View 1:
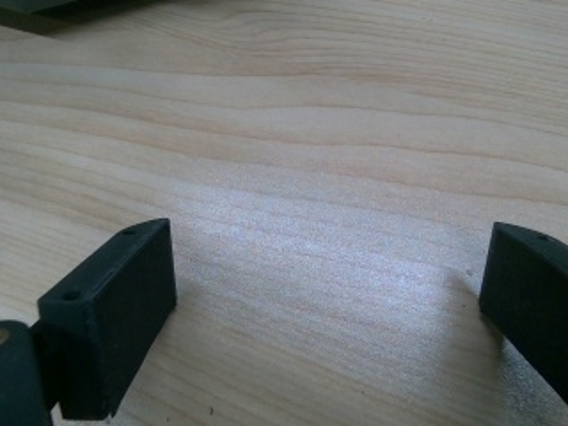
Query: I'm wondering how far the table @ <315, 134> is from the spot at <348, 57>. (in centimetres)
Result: My estimate is 5.6cm.
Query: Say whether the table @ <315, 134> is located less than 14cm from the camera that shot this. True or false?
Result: false
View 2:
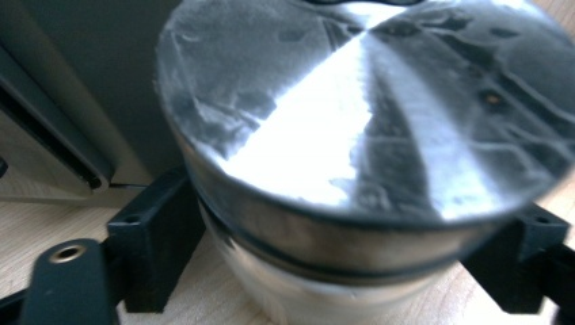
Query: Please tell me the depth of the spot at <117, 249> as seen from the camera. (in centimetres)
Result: It's 6.9cm away.
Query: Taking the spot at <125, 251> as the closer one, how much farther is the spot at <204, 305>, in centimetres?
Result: by 6.7cm
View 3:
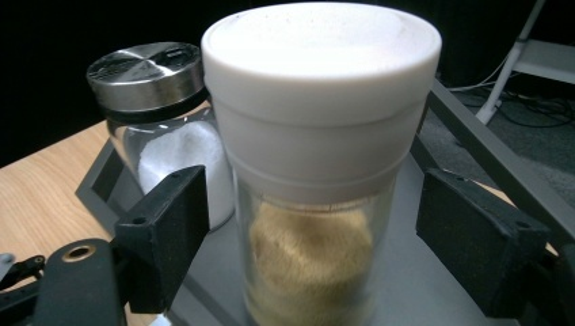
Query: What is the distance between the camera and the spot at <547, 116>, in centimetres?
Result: About 157.6cm.
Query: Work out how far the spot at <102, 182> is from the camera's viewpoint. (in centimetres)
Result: About 21.5cm.
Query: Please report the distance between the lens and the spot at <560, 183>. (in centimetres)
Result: That's 122.0cm.
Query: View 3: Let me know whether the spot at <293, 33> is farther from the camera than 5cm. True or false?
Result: true
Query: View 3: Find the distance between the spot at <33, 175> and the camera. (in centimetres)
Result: It's roughly 42.7cm from the lens.
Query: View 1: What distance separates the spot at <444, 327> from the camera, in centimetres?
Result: Approximately 13.3cm.
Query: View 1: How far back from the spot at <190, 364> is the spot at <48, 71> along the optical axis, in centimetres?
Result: 7.1cm, approximately.
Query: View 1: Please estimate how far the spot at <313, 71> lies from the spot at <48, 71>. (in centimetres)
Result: Roughly 13.6cm in a straight line.
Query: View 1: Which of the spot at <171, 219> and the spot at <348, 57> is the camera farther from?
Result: It would be the spot at <348, 57>.
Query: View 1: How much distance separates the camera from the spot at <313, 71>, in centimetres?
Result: The camera is 19.7cm from the spot at <313, 71>.
